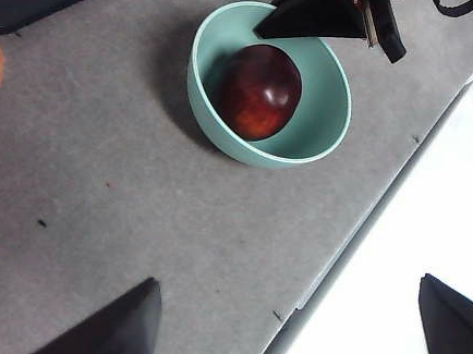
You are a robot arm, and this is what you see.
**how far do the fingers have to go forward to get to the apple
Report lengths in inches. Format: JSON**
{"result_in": 8.3}

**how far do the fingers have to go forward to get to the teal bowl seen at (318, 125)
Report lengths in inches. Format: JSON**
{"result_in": 9.8}

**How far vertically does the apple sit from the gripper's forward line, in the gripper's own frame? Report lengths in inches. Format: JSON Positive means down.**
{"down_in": -0.4}

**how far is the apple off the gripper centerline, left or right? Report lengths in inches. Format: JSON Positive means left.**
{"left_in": 0.8}

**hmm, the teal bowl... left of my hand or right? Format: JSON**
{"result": "right"}

